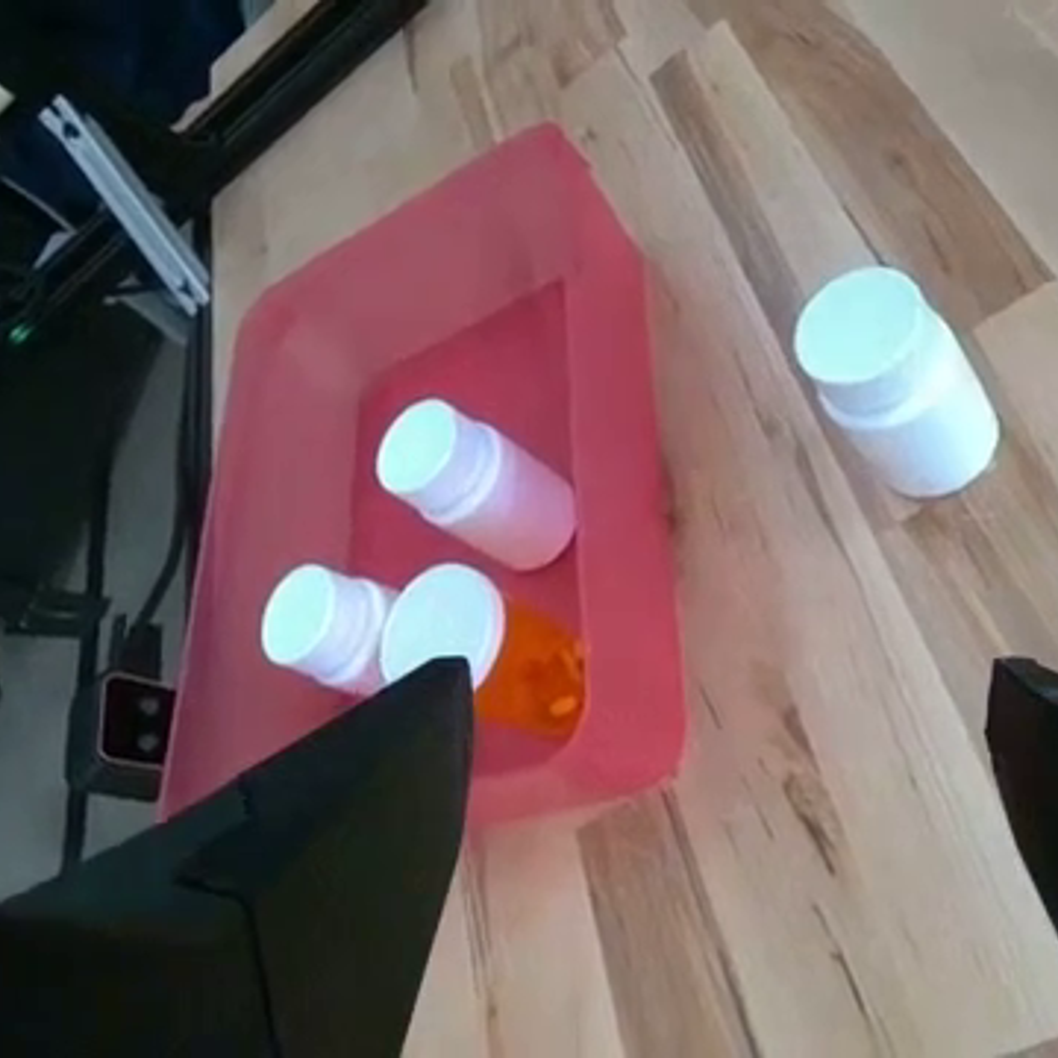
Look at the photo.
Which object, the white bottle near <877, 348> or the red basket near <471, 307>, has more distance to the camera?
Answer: The red basket.
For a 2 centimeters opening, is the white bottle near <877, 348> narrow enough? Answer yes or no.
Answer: No.
